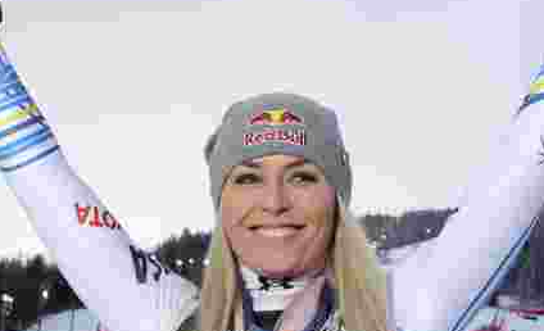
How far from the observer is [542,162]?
2281mm

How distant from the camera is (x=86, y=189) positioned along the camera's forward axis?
261 centimetres

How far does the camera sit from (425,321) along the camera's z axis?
226 centimetres

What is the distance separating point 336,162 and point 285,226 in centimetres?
28

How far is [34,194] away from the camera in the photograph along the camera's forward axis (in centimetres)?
253

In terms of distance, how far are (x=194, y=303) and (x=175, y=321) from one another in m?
0.12

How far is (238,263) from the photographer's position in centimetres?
238

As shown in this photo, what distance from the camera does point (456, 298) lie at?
7.54 feet

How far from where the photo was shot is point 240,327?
228cm

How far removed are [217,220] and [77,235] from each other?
46cm

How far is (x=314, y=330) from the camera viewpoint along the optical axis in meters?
2.21

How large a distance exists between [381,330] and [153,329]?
0.74 meters

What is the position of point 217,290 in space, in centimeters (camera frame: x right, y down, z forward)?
(-17, 39, 234)

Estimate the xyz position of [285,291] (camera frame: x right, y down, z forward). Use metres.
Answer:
(0.04, 0.39, 2.32)

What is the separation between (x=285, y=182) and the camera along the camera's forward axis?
7.48 feet

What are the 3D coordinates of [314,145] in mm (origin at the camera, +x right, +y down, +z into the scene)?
(131, -58, 2320)

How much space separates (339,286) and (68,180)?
989mm

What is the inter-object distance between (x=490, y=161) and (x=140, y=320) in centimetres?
123
